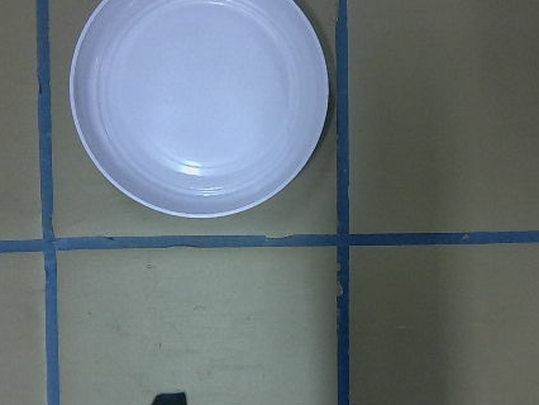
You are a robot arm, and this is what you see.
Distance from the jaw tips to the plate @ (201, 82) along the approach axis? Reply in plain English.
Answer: 0.330 m more.
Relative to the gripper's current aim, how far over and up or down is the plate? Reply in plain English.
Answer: Approximately 0.110 m to the left and 0.110 m up.
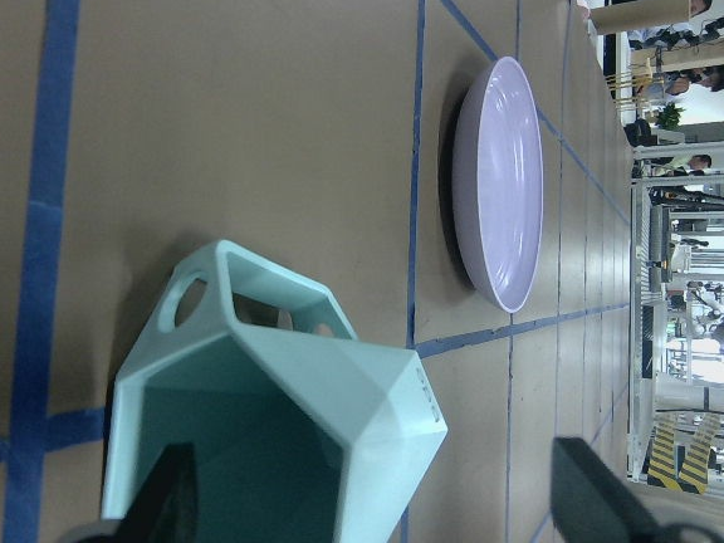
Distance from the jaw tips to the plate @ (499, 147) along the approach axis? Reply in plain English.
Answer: 0.351 m more.
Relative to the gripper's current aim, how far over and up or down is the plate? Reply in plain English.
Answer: Approximately 0.133 m to the right and 0.100 m up.
